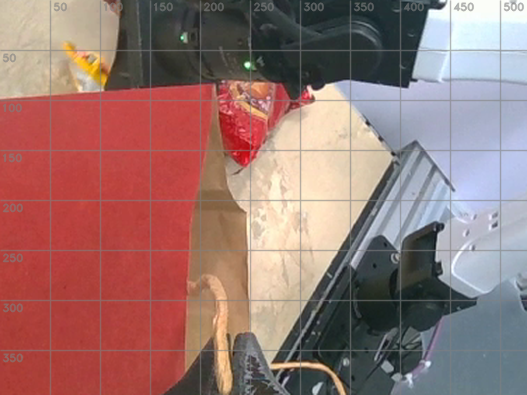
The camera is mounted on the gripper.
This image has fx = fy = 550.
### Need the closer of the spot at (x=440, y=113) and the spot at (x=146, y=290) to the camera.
the spot at (x=146, y=290)

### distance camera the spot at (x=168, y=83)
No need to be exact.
0.42 m

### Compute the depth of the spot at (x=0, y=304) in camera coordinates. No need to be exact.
0.21 m

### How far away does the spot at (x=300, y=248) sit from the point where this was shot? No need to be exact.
0.61 m

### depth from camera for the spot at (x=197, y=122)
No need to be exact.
0.26 m

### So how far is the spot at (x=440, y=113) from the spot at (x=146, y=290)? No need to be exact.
0.66 m

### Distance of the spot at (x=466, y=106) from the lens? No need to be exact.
0.75 m

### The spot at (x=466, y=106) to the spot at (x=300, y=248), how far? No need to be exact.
0.33 m

